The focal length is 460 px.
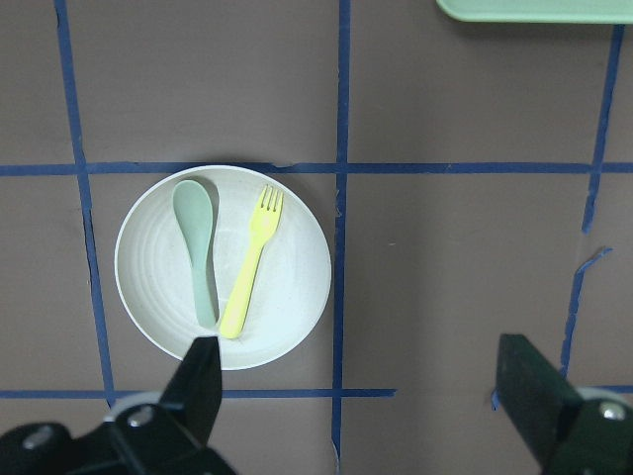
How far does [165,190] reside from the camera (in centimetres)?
42.9

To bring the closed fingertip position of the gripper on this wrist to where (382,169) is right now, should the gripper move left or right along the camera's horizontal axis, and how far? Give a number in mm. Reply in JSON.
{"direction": "right", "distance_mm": 42}

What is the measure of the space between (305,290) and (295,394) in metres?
0.12

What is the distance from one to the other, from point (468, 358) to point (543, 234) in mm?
148

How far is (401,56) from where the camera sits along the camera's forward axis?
0.40 m

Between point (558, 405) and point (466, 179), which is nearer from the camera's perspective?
point (558, 405)

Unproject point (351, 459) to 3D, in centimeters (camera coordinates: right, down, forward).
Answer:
(3.0, 24.8, 51.3)

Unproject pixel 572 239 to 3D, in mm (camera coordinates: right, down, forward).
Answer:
(242, 4, 452)

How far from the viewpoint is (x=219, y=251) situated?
1.476 feet

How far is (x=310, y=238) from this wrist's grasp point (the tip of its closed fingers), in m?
0.28

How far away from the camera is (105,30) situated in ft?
1.29

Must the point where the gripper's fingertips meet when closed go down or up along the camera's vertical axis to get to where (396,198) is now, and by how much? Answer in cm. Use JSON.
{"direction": "up", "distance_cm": 7.5}

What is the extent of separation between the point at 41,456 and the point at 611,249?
499 millimetres

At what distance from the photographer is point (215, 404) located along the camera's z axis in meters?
0.14

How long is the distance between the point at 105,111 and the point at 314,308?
0.26m

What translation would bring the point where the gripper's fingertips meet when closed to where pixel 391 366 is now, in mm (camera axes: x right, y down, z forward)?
(58, 98, 325)

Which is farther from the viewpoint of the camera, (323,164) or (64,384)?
(64,384)

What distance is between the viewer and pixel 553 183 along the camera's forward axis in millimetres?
437

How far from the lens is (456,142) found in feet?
1.39

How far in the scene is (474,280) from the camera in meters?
0.46

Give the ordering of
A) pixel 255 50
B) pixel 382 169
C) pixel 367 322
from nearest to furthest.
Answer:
pixel 255 50 < pixel 382 169 < pixel 367 322

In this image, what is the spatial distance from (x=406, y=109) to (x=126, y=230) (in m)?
0.28

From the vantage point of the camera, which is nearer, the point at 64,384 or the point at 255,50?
the point at 255,50

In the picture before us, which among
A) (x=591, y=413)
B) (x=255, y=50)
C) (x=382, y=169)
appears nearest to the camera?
(x=591, y=413)

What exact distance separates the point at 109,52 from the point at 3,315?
280mm

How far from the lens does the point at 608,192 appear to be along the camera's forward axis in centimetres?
44.0

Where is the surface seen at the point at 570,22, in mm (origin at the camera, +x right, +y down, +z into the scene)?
(208, -181, 390)
